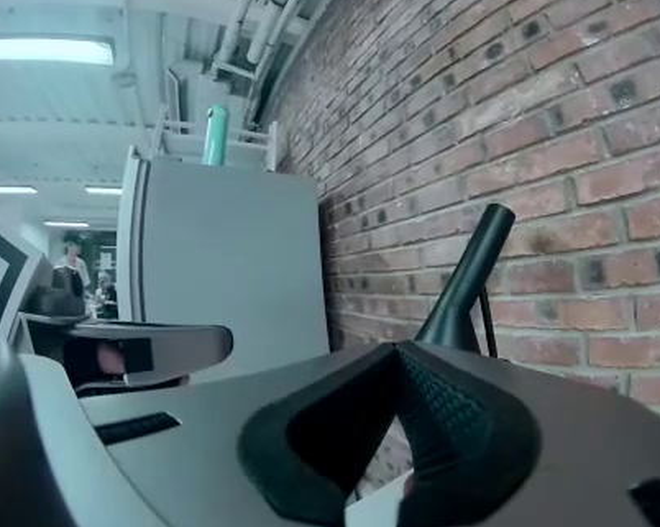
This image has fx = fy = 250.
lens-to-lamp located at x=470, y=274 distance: 0.28 meters
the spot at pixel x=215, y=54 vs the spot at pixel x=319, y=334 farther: the spot at pixel x=215, y=54
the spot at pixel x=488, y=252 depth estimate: 0.27 meters
